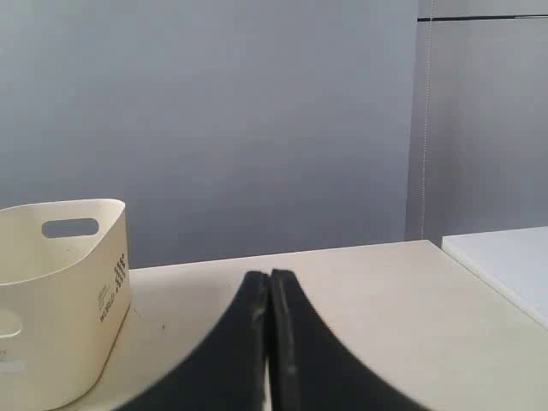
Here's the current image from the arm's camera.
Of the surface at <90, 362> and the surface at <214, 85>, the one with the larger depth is the surface at <214, 85>.
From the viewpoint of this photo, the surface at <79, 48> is 78 centimeters away.
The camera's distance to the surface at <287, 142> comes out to 87 centimeters.
